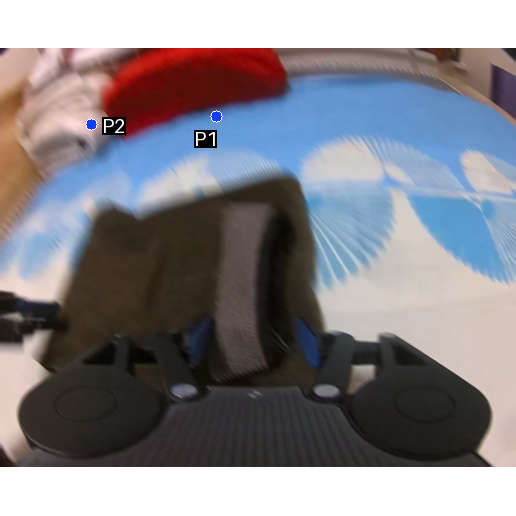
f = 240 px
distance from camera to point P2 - 60.1 cm
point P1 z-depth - 60.5 cm
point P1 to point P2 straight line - 48.2 cm
